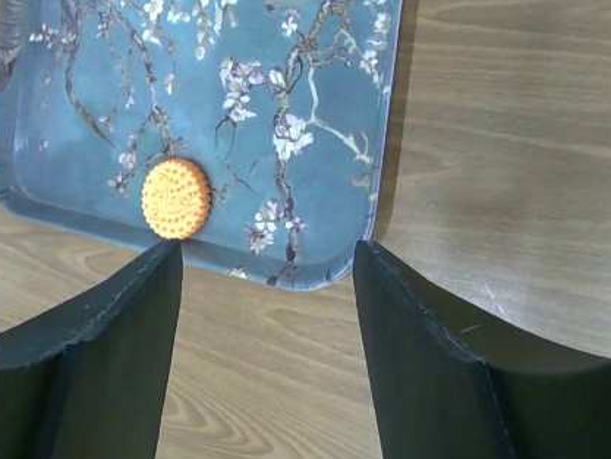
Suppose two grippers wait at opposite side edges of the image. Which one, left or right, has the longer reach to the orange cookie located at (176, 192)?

right

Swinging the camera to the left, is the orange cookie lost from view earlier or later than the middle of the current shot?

later

